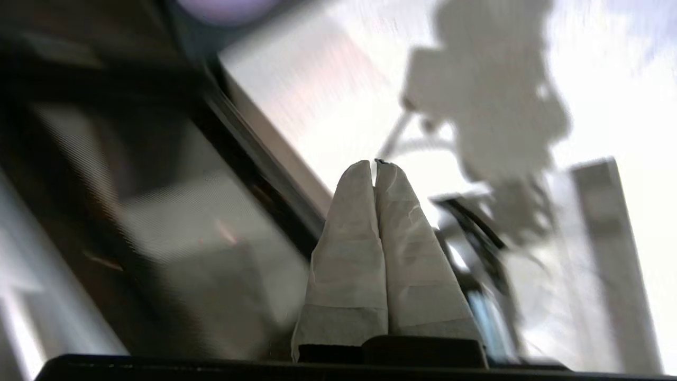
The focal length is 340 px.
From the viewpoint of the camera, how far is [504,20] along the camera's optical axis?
12.74 inches

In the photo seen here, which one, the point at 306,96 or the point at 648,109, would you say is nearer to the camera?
the point at 648,109

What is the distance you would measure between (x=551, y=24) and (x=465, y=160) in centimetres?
14.5

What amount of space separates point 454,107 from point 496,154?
66 mm

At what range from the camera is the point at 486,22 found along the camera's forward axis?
1.081 ft

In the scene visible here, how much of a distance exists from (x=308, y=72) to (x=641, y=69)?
32.5 cm

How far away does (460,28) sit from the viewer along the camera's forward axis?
1.112 ft

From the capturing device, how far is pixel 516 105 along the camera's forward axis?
1.095 feet

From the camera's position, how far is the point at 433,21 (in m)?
0.346

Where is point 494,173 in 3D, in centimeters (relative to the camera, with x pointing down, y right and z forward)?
(-1.8, 16.0, 35.2)

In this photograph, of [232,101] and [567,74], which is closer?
[567,74]

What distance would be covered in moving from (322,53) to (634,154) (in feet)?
1.080

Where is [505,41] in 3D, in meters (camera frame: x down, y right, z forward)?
(-0.145, 0.160, 0.326)

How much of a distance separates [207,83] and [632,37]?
1.480 feet

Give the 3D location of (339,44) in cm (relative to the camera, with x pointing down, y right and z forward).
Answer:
(-16.7, -0.1, 38.7)

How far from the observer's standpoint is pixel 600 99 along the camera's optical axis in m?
0.308

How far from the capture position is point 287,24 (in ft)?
1.345

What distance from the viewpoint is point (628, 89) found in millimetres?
299

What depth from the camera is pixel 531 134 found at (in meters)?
0.334

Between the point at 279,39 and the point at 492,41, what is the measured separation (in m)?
0.243
